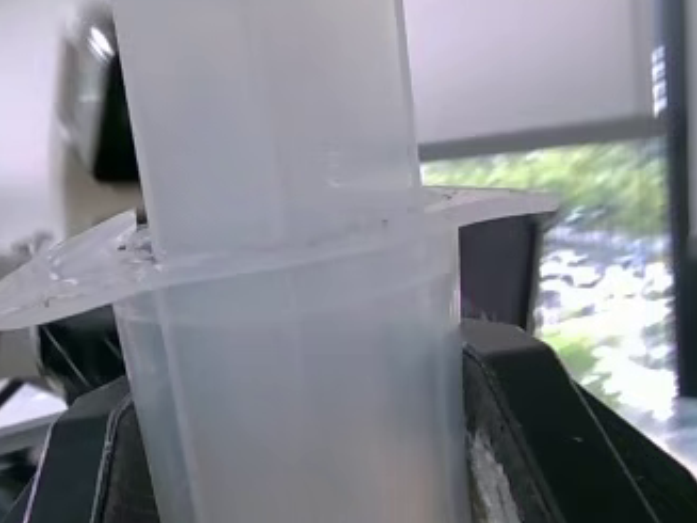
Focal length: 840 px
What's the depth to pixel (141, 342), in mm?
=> About 77 millimeters
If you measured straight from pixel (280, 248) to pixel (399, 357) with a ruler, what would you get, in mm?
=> About 15 millimeters
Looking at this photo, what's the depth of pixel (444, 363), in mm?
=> About 83 millimeters
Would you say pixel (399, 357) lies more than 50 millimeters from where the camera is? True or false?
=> True
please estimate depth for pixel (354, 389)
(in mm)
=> About 78 millimeters
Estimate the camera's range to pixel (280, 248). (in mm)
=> About 76 millimeters
